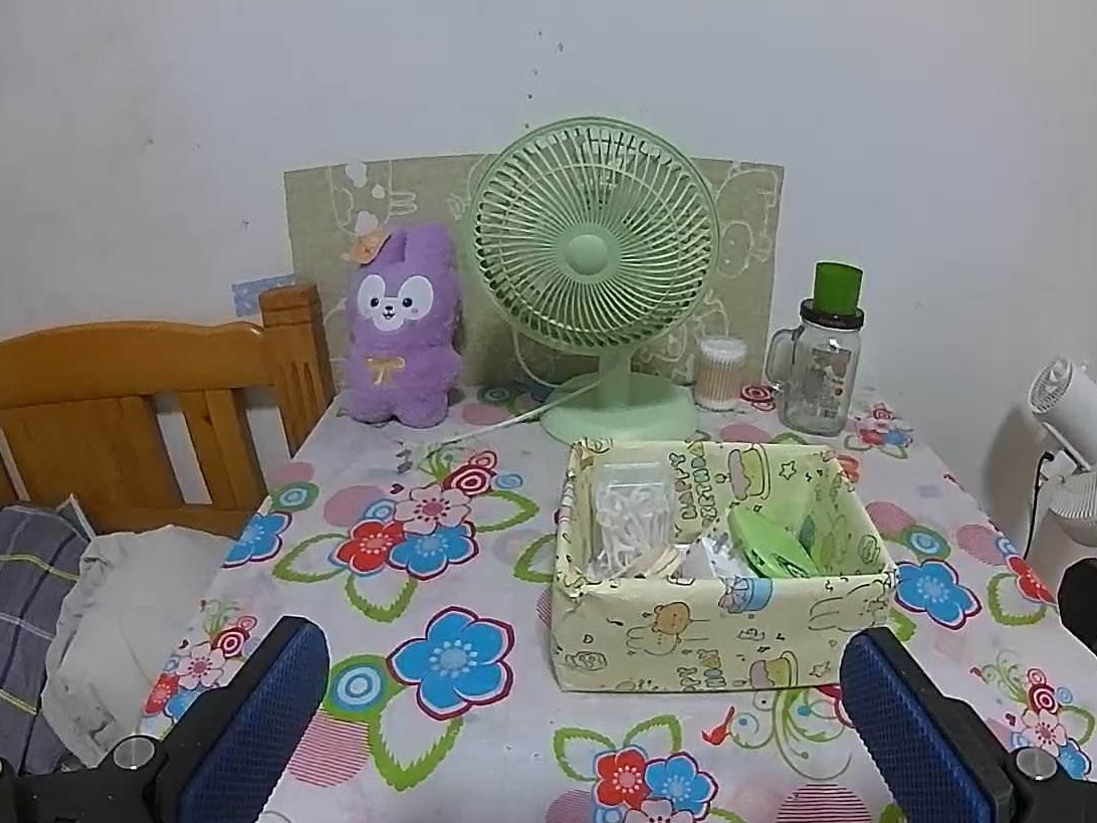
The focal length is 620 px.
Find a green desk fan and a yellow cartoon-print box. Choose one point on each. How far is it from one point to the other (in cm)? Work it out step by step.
Green desk fan: pixel (593, 226), depth: about 47.4 cm
Yellow cartoon-print box: pixel (621, 634), depth: about 32.4 cm
Difference in the image plane: about 27.8 cm
Depth difference = 47.4 - 32.4 = 15.0 cm
Total distance = sqrt(difference in the image plane^2 + depth difference^2) = sqrt(27.8^2 + 15.0^2) = 31.6 cm
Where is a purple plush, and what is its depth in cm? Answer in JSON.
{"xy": [403, 298], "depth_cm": 63.7}
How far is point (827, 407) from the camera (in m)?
0.640
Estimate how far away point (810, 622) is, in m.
0.322
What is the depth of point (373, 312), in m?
0.637
